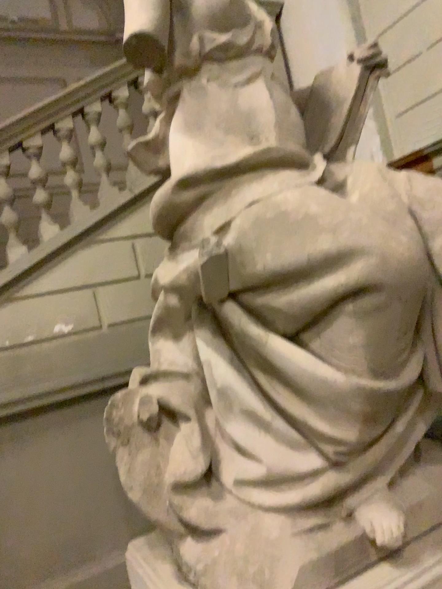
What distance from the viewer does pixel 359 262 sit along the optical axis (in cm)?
155

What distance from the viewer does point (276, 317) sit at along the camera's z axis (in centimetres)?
171

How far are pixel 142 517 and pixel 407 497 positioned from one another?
57.4 inches

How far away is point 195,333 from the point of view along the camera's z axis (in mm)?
2113

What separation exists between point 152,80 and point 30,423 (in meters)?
2.00

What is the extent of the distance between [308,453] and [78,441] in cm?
161

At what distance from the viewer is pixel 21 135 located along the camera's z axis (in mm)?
3297

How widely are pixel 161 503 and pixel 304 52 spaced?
3.75 m

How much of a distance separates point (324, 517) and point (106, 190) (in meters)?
2.57

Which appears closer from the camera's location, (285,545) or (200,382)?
(285,545)

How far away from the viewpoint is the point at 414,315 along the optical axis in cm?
160

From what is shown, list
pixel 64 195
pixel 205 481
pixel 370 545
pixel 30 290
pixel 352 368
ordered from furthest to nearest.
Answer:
pixel 64 195, pixel 30 290, pixel 205 481, pixel 370 545, pixel 352 368

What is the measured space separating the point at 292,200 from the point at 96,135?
2.49 meters

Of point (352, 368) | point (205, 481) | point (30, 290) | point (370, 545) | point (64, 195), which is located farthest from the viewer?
point (64, 195)

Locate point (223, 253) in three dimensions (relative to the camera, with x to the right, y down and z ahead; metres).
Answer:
(0.01, -0.12, 1.70)

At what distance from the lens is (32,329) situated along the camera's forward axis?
3160 millimetres

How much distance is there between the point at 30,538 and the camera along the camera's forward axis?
271 cm

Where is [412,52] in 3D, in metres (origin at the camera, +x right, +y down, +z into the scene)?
(1.48, -1.81, 3.77)

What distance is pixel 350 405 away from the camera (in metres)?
1.68

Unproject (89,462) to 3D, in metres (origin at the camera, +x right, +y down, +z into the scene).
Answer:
(-0.77, 1.03, 2.91)

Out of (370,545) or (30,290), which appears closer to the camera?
(370,545)

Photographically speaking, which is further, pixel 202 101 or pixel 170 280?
pixel 202 101

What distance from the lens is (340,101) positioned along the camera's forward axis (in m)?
2.29
